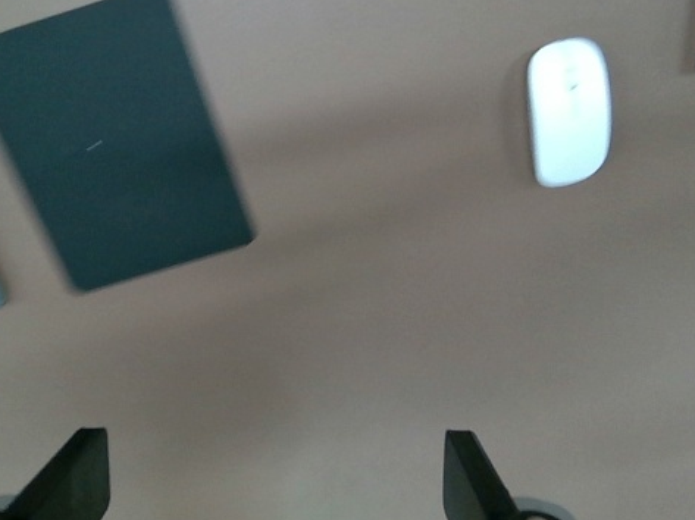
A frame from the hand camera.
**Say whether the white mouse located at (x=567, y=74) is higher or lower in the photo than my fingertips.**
Higher

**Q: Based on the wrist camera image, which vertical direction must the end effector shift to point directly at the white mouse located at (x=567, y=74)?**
Up

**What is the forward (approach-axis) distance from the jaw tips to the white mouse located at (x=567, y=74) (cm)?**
28.0 centimeters

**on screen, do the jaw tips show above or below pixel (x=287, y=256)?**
Below

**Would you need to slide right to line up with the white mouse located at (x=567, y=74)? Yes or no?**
Yes

